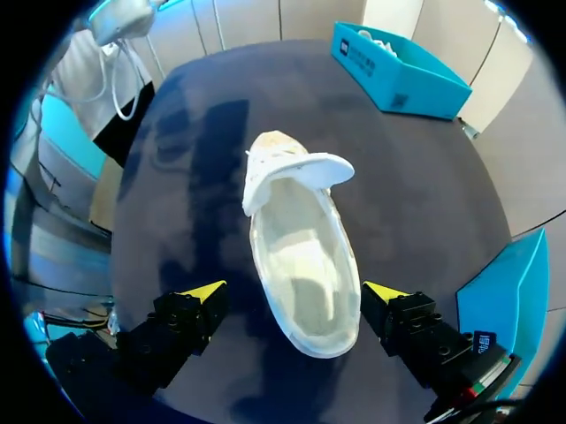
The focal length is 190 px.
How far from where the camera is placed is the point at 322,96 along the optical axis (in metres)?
0.36

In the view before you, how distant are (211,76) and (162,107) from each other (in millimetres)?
183

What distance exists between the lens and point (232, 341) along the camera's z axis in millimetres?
207

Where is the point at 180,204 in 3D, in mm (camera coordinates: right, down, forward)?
(-194, -22, 274)

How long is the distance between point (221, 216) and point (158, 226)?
0.417 feet

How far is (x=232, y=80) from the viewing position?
1.304 ft

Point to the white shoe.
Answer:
[300,266]

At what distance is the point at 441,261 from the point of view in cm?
23.8

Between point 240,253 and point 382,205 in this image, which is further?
point 382,205

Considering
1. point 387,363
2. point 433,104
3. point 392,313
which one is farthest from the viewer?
point 433,104

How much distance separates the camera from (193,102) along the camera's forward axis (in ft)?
1.22

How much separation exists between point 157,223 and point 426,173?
50.9 cm

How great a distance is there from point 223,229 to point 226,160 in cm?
12.5

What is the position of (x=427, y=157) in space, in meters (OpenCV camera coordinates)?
(0.279, -0.126, 0.306)

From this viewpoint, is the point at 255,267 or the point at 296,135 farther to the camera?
the point at 296,135

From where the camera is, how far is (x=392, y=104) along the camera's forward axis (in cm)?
32.2

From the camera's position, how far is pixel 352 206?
0.27 metres

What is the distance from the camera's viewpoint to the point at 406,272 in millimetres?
236
